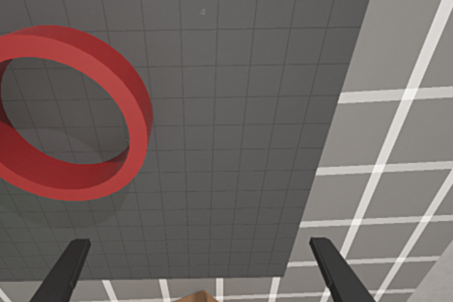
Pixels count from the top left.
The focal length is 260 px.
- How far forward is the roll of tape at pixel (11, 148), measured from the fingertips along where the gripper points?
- 4.8 cm ahead.
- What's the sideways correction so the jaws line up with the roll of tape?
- Should be 10.7 cm left.
